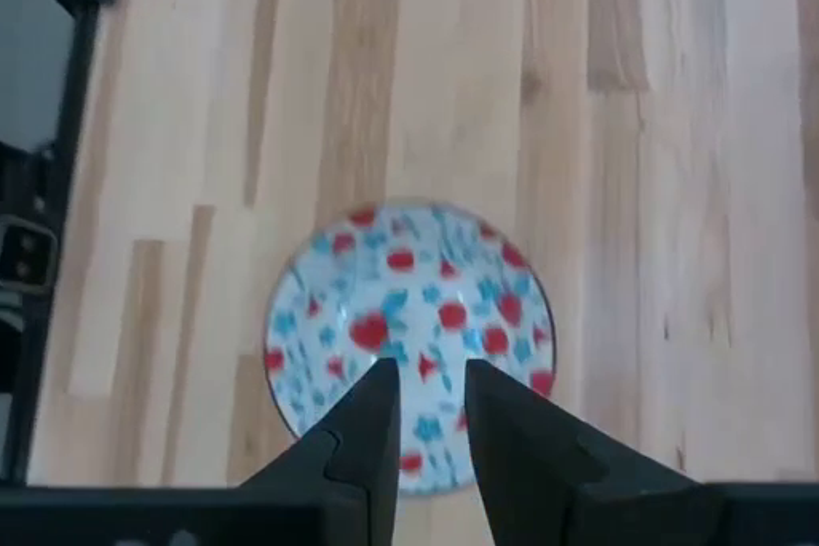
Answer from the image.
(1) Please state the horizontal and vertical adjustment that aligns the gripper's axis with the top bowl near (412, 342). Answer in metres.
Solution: The in-plane displacement from the gripper axis to the top bowl near (412, 342) amounts to 0.005 meters right and 0.061 meters down.
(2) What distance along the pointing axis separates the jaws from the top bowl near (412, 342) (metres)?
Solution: To be level with the top bowl near (412, 342), the gripper must still advance 0.137 meters.
